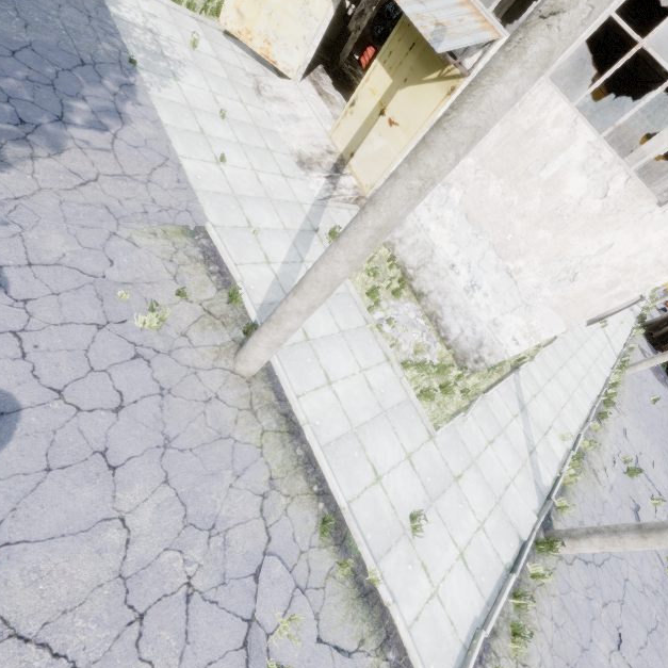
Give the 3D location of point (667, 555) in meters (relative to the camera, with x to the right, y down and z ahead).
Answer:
(11.12, 7.39, 11.49)

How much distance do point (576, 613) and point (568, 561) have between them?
3.36 feet

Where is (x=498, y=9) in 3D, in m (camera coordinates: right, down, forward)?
(8.65, -17.14, 17.98)

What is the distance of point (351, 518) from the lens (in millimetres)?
5532

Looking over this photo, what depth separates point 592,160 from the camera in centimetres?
708

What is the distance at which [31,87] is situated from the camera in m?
6.25

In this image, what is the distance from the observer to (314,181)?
10.4 metres

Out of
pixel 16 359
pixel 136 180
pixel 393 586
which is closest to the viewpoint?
pixel 16 359

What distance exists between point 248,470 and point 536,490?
26.5 ft

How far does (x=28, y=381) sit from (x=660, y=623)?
1546cm

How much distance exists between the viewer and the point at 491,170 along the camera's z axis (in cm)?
842

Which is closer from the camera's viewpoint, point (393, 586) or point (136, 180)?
point (393, 586)

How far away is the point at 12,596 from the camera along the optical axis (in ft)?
10.7

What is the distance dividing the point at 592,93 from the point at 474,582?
28983 mm

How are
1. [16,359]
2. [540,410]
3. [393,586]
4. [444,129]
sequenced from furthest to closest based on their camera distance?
1. [540,410]
2. [393,586]
3. [16,359]
4. [444,129]

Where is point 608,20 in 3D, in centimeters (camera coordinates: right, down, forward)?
(1333, -1519, 1657)

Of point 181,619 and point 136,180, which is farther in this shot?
point 136,180

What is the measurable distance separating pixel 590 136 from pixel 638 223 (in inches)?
79.7

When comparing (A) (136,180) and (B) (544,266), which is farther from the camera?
(B) (544,266)

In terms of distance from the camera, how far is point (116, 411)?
4.51 metres

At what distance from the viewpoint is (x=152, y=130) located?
7533 mm

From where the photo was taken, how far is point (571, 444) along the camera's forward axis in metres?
11.6

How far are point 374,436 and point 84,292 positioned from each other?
5.55 m
